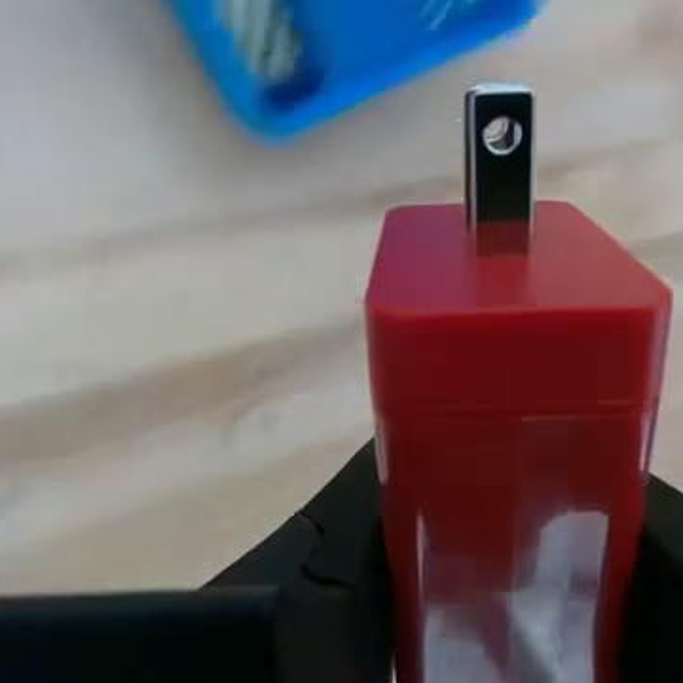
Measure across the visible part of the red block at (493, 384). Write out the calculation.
Actual span ≈ 2.8 cm
Endpoints: (370, 384), (661, 384)
Span in pixels = 661 − 370 = 291 px
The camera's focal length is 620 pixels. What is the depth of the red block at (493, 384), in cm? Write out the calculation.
Distance = focal length × actual span / span in pixels = 620 × 2.8 / 291 = 6.0 cm
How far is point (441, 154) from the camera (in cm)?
25.6
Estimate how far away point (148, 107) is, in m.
0.204
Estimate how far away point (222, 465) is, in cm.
22.6
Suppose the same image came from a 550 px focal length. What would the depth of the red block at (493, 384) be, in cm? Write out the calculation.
Distance = focal length × actual span / span in pixels = 550 × 2.8 / 291 = 5.3 cm
